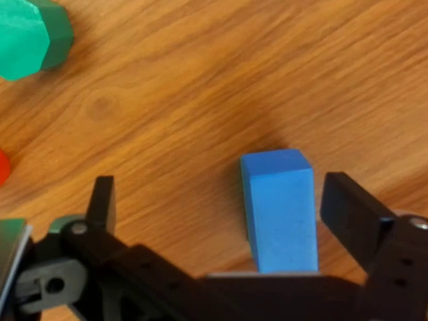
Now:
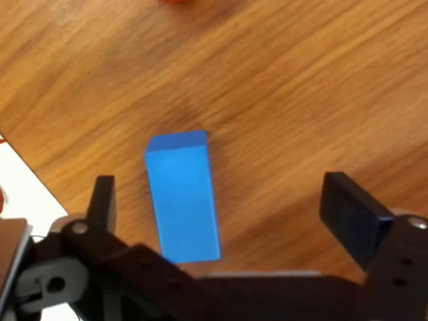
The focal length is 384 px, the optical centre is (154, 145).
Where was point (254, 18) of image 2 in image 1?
[47, 201]
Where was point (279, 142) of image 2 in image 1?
hidden
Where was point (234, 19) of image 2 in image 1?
[33, 199]
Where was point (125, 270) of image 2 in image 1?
on the gripper
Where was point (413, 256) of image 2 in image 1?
on the gripper
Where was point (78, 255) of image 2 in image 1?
on the gripper
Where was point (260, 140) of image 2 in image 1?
hidden
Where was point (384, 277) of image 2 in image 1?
on the gripper
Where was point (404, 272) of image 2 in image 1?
on the gripper
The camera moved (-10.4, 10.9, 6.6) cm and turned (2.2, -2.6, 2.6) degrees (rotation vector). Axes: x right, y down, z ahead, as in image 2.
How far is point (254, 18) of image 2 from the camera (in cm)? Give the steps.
Same point in image 1: (47, 201)
Lens distortion: small
Corrected for the turn = (47, 201) rotated by (-2.2, 2.6, -2.6) degrees = (68, 220)
Disparity in y = 220 - 18 = 202 px
Pixels from centre = 220 - 145 = 75 px
Depth = (focal length * move down - pixels from centre * move ahead) / disparity = (384 * 10.9 - 75 * 6.6) / 202 = (4185.6 - 495) / 202 = 3690.6 / 202 = 18.3 cm
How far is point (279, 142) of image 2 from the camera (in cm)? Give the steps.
Same point in image 1: hidden, so can't triangulate
Estimated depth: about 19.9 cm
